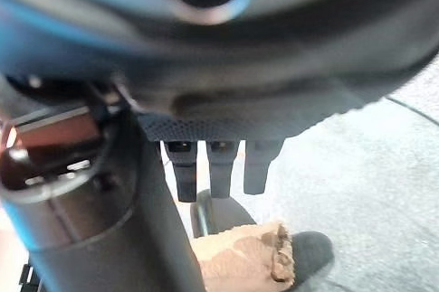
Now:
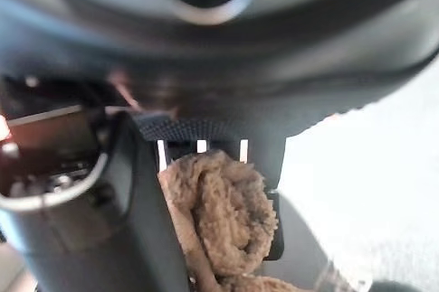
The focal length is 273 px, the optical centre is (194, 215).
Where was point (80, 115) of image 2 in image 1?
on the gripper
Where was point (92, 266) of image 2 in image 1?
on the gripper
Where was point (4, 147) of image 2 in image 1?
on the gripper
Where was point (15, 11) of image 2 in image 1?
on the gripper
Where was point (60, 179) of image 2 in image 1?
on the gripper
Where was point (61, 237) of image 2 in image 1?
on the gripper
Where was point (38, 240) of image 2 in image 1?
on the gripper
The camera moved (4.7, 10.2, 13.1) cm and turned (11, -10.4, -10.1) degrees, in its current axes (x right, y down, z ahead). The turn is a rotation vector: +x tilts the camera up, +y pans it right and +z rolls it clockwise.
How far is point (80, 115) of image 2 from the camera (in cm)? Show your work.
In image 1: it moves with the camera, so can't triangulate
Depth ≈ 5.3 cm
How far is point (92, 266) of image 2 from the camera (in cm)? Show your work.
In image 1: it moves with the camera, so can't triangulate
Depth ≈ 5.6 cm
